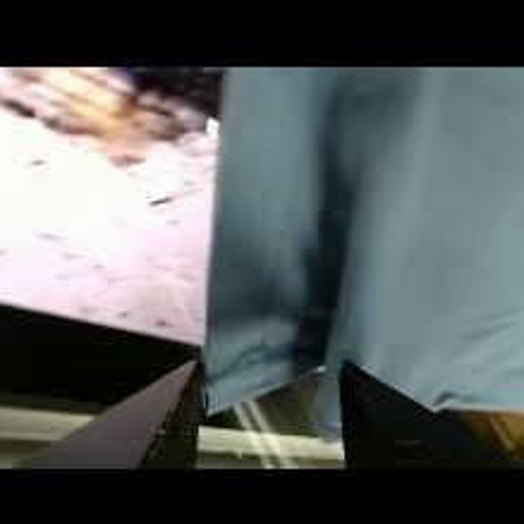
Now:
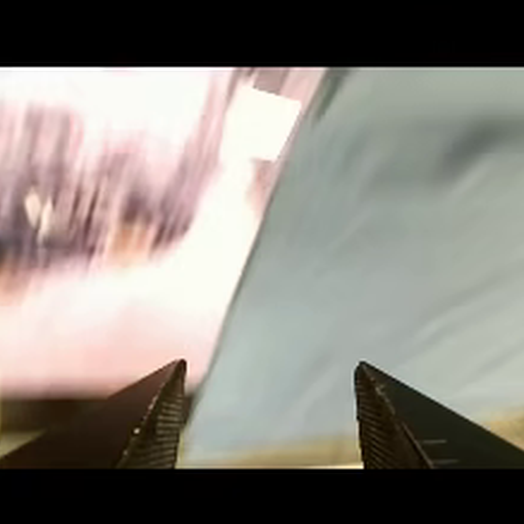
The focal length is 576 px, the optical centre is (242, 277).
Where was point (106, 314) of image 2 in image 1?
[58, 143]
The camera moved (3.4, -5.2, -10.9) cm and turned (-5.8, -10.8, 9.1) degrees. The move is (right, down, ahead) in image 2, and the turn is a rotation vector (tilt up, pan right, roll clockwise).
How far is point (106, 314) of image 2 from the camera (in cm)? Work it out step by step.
Same point in image 1: (58, 143)
Lens distortion: small
Without the rotation = (58, 143) rotated by (5.8, 10.8, -9.1) degrees = (146, 110)
Parallax in y = 110 - 314 = -204 px
Pixels from centre = 110 - 277 = -167 px
Depth = (focal length * move down - pixels from centre * move ahead) / parallax = (576 * (-5.2) - (-167) * (-10.9)) / (-204) = (-2995.2 - 1820.3) / (-204) = -4815.5 / (-204) = 23.6 cm
